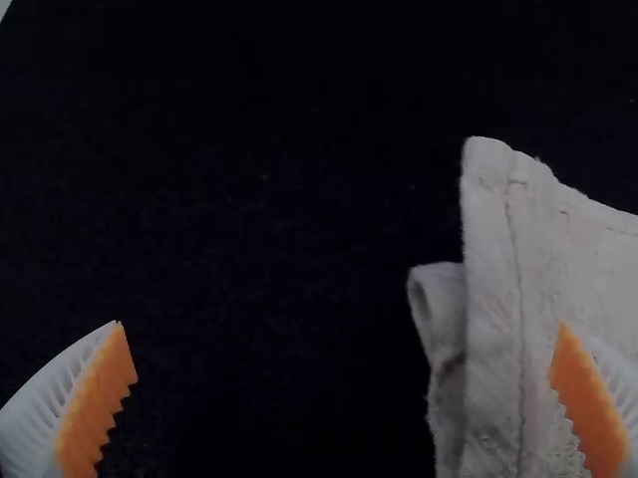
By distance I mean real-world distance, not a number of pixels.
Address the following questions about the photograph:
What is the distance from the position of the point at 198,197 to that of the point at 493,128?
0.369 ft

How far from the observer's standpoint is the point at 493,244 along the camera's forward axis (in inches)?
5.11

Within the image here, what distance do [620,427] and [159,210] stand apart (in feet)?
0.50

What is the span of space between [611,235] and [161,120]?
16.8 centimetres

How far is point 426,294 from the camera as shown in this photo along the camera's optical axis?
5.45 inches

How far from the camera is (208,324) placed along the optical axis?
0.16 m

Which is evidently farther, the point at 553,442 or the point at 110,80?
the point at 110,80

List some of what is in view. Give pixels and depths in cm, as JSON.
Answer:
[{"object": "towel", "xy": [578, 259], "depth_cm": 15.9}]

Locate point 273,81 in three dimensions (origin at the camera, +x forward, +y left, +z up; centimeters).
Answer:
(20.3, 2.9, 6.5)

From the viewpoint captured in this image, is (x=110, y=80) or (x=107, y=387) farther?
(x=110, y=80)

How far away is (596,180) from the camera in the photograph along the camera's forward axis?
0.645ft

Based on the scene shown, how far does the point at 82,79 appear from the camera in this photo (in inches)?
7.84

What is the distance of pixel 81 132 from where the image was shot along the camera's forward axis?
0.614ft

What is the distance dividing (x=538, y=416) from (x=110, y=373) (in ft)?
0.35

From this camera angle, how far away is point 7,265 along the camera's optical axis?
0.16 meters

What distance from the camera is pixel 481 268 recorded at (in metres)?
0.13

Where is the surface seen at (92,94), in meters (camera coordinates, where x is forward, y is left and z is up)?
(0.196, 0.106, 0.064)

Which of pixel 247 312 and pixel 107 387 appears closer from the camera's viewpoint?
pixel 107 387
